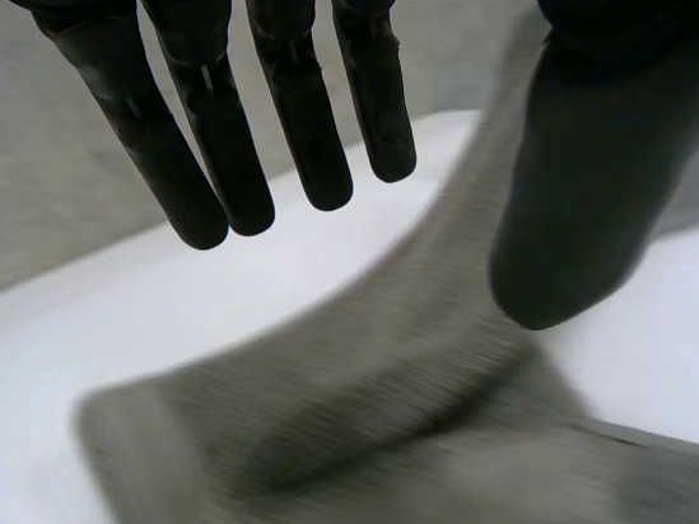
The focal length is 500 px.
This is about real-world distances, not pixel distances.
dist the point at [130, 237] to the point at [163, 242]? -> 80 mm
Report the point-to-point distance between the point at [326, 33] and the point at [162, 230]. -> 420 mm
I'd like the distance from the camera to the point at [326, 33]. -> 824 mm
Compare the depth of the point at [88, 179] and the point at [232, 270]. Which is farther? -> the point at [88, 179]
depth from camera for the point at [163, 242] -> 650 mm
